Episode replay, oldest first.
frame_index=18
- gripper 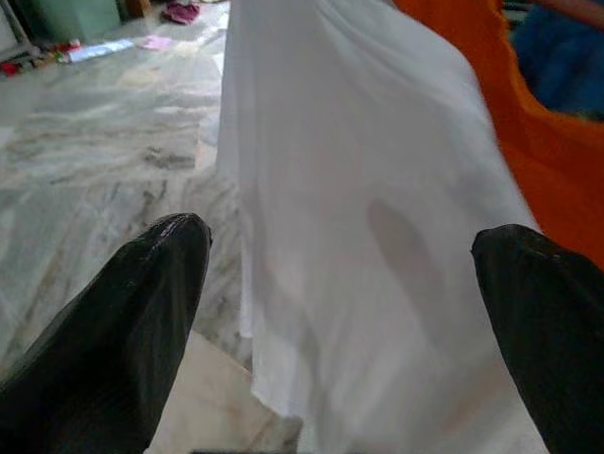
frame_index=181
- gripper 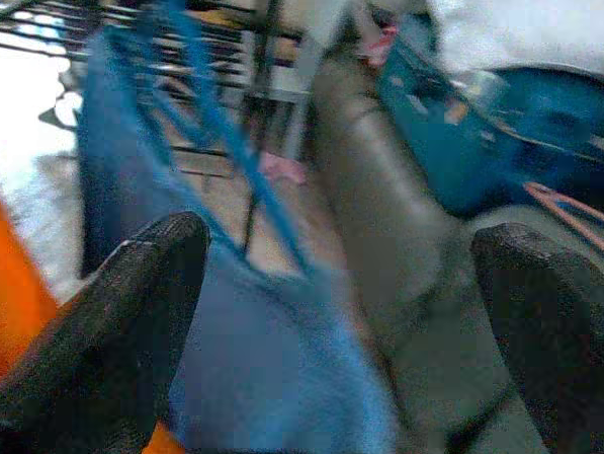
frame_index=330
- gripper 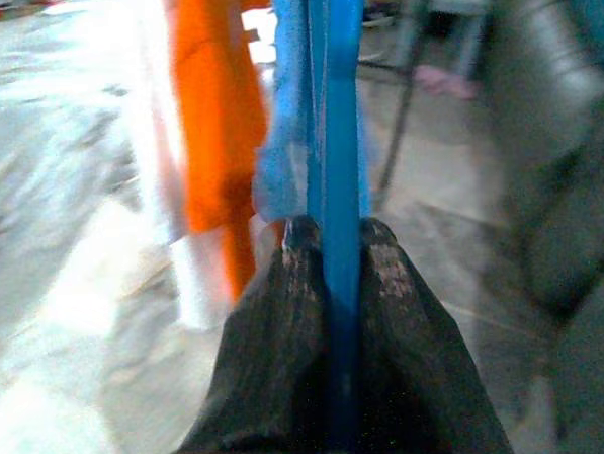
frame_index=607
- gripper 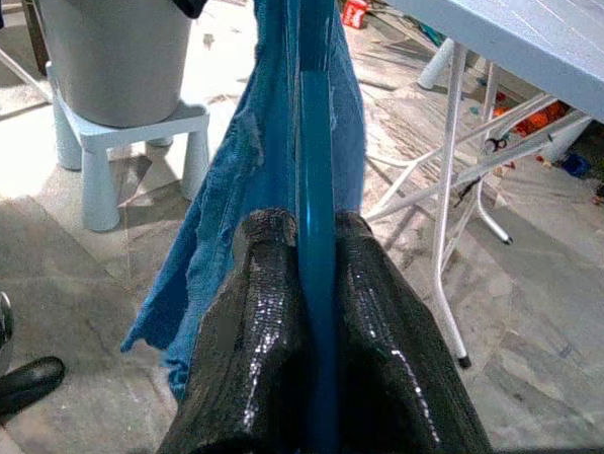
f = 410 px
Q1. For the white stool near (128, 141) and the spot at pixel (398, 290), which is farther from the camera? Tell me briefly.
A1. The white stool near (128, 141) is the farther one.

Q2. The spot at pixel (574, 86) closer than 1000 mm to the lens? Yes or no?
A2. yes

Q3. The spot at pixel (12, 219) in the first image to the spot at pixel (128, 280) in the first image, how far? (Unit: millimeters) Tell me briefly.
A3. My estimate is 1339 mm.

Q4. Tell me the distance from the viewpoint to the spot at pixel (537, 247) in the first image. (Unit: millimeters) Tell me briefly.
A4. It's about 82 mm away.

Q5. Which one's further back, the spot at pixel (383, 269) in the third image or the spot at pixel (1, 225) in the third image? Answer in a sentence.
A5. The spot at pixel (1, 225) in the third image is deeper.

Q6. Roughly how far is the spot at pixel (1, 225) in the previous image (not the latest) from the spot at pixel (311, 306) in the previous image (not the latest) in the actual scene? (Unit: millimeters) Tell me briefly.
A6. About 1274 mm.

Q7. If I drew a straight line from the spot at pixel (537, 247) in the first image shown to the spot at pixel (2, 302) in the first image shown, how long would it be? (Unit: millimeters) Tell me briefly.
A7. Straight line: 1181 mm.

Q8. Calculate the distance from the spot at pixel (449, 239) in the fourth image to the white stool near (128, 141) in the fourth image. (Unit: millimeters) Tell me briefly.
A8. approx 963 mm

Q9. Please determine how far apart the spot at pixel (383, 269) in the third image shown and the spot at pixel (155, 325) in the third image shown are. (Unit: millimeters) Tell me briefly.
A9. That's roughly 910 mm.

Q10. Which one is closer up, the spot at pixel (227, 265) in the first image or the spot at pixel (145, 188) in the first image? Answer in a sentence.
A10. The spot at pixel (227, 265) in the first image is closer.

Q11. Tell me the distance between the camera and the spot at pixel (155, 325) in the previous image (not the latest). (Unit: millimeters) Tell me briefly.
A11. Estimated at 892 mm.

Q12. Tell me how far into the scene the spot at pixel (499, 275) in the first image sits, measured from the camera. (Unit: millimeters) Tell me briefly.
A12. Close to 92 mm.

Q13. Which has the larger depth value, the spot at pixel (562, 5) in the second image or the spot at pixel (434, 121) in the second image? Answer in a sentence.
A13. The more distant is the spot at pixel (434, 121) in the second image.

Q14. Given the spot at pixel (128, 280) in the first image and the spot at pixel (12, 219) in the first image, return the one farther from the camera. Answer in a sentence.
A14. The spot at pixel (12, 219) in the first image is the more distant one.

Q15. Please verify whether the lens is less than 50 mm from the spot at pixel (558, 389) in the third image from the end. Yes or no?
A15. no

